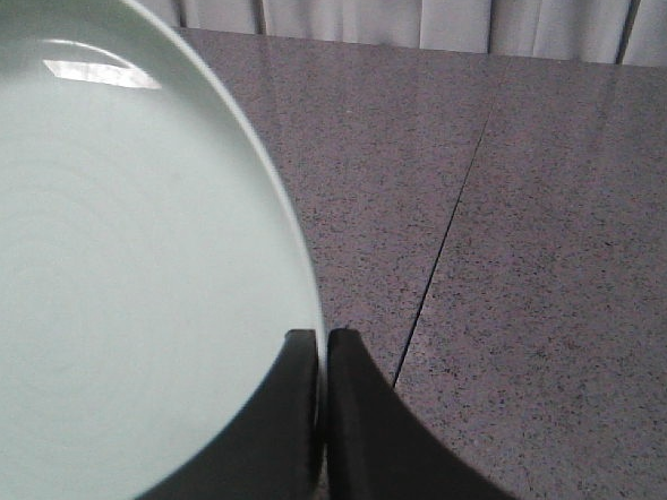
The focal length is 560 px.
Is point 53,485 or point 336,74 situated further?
point 336,74

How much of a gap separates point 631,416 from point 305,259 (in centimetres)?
29.9

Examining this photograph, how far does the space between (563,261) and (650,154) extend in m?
0.199

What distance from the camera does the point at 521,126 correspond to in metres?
0.612

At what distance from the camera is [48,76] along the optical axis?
0.473ft

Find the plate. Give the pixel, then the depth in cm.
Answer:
[111,259], 14.6 cm

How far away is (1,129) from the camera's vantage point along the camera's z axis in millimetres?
150

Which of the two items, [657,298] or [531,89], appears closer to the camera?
[657,298]

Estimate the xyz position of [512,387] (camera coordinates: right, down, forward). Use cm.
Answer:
(11.3, 8.7, 36.3)

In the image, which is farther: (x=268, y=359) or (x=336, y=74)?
(x=336, y=74)

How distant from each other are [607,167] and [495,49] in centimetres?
29.6

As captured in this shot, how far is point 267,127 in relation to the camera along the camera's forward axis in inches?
25.29

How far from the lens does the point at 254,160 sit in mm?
130

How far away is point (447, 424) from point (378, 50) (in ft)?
1.953

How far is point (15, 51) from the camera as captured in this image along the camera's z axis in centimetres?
14.5

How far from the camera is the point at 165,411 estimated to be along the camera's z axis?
0.472ft

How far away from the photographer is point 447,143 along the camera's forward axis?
0.592 meters

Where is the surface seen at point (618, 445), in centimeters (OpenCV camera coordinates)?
(16.3, 11.2, 33.1)
